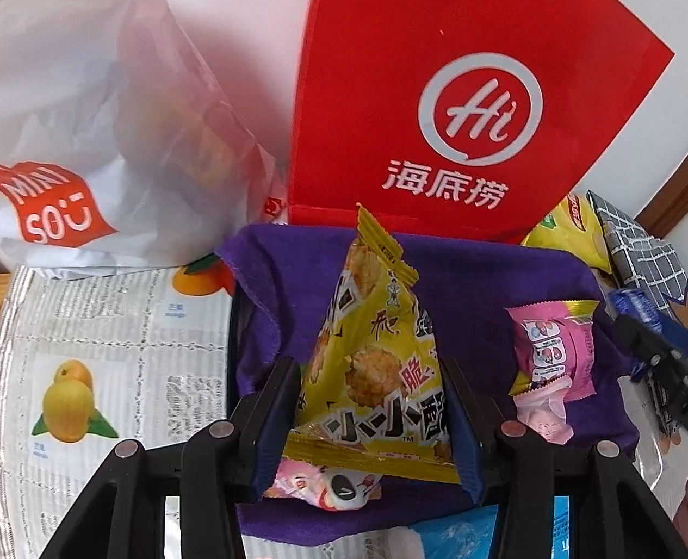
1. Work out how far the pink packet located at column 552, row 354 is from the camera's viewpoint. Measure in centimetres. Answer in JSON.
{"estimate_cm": 21.0}
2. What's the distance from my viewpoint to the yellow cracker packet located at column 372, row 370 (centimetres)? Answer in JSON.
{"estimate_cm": 8.5}
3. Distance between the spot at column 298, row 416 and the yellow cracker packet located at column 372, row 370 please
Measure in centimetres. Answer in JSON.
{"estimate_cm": 2.9}
